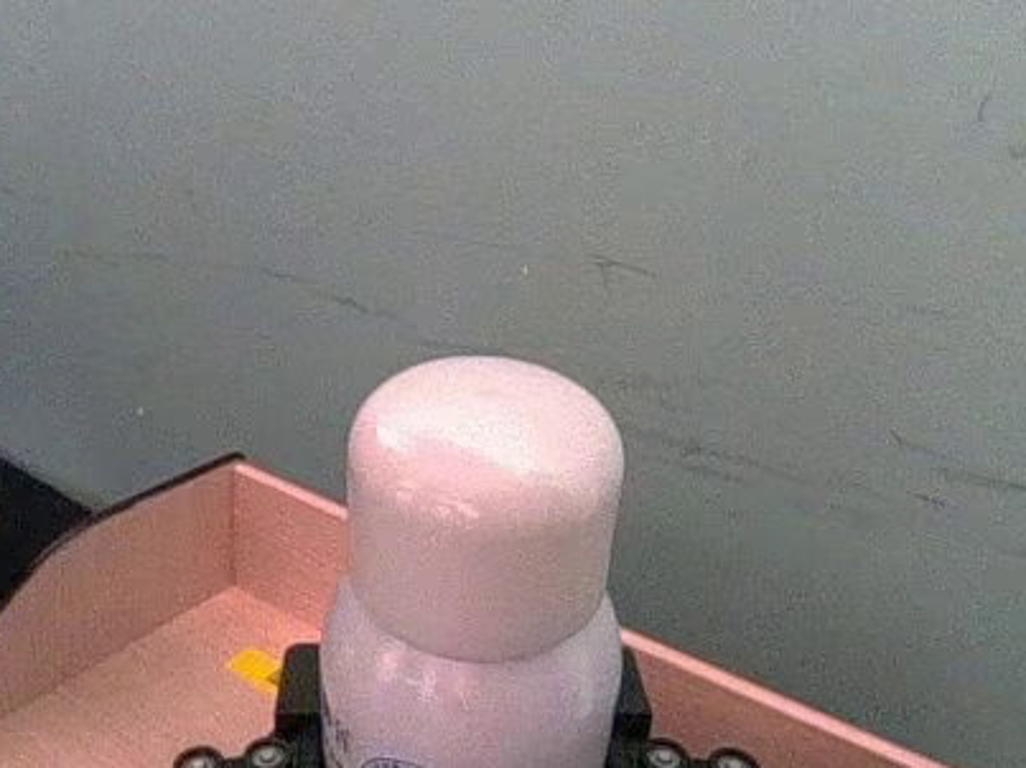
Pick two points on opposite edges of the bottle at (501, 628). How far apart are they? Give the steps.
Real size: about 3.9 cm
Endpoints: (327, 627), (617, 630)
Size in the image = sqrt((617 - 327)^2 + (630 - 627)^2) = 290 px
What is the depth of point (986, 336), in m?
0.289
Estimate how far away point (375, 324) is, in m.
0.434
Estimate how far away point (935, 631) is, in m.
0.322
